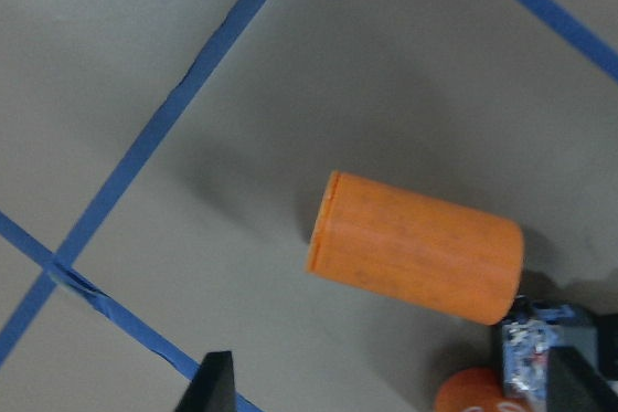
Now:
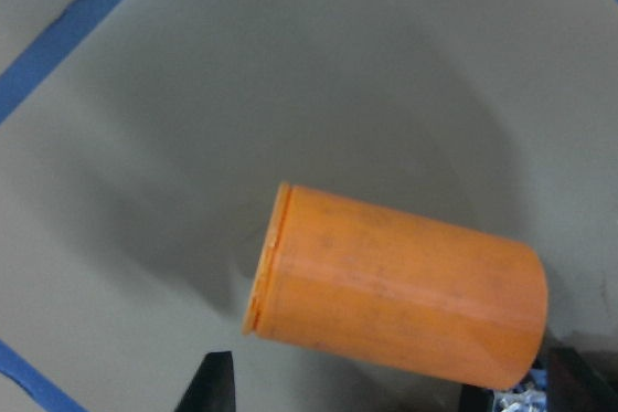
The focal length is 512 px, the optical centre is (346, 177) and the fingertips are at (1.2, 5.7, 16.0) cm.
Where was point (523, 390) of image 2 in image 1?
[526, 321]
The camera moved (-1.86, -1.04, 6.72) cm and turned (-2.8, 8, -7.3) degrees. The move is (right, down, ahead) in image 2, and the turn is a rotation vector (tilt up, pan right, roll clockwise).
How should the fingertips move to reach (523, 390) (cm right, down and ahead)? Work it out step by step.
Match in image 1: (526, 321)
Lens distortion: small
Corrected for the turn = (526, 321) rotated by (2.8, -8, 7.3) degrees = (430, 306)
Disparity in x = 430 - 523 = -93 px
Pixels from centre = 430 - 346 = 84 px
Depth = (focal length · move right - pixels from centre · move ahead) / disparity = (512 · (-1.86) - 84 · 6.72) / (-93) = (-952.32 - 564.48) / (-93) = -1516.8 / (-93) = 16.3 cm
Right of the camera = (x - centre x) · depth / focal length = (523 - 346) · 16.3 / 512 = 5.6 cm
Down from the camera = (y - centre y) · depth / focal length = (390 - 177) · 16.3 / 512 = 6.8 cm
From the fingertips = (right, down, depth) - fingertips = (5.6, 6.8, 16.3) - (1.2, 5.7, 16.0) = (4.4, 1.1, 0.3) cm
If I closed now, would that point be between the fingertips? maybe
